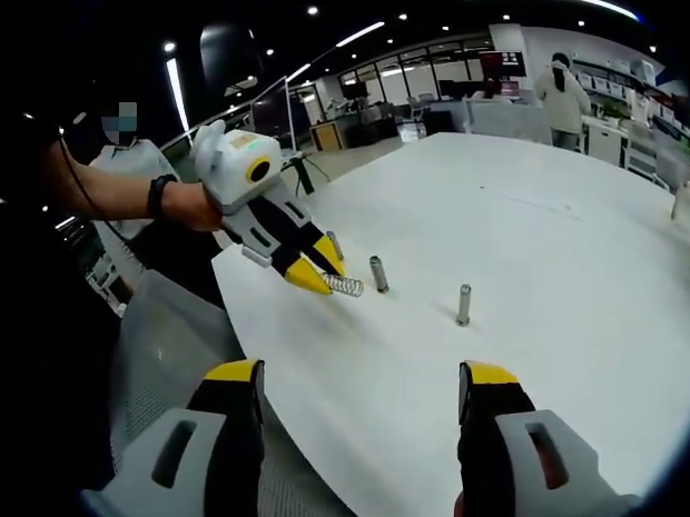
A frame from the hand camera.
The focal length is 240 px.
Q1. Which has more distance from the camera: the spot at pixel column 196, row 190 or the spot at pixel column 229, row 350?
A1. spot at pixel column 229, row 350

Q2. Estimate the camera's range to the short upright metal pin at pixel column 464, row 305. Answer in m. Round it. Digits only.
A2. 0.2

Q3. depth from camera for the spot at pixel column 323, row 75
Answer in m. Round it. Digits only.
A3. 5.0

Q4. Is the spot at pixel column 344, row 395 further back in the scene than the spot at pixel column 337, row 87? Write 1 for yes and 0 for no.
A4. 0

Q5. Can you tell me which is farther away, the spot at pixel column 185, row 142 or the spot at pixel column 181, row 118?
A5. spot at pixel column 185, row 142

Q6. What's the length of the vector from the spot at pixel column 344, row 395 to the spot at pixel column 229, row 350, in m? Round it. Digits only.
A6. 0.2

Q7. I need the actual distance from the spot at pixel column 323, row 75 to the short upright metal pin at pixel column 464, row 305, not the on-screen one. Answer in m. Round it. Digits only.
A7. 7.1

